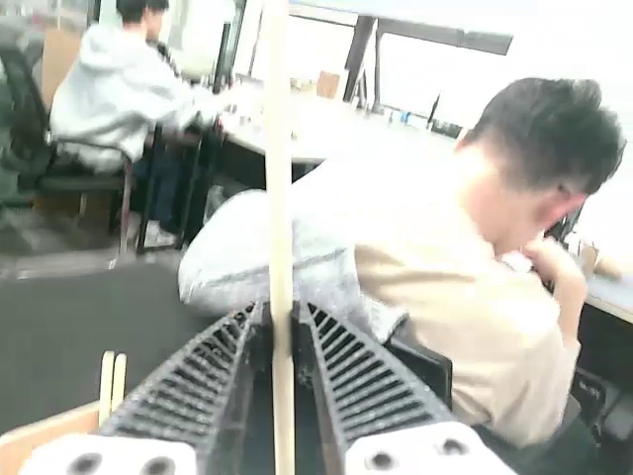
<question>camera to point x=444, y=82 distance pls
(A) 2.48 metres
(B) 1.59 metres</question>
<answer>(A) 2.48 metres</answer>
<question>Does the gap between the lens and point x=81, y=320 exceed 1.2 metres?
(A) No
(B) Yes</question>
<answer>(A) No</answer>
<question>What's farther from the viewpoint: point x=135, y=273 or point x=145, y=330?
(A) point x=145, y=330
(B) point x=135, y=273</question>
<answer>(B) point x=135, y=273</answer>
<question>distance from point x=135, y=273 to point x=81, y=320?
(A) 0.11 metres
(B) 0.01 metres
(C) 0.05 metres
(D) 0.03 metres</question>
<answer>(A) 0.11 metres</answer>
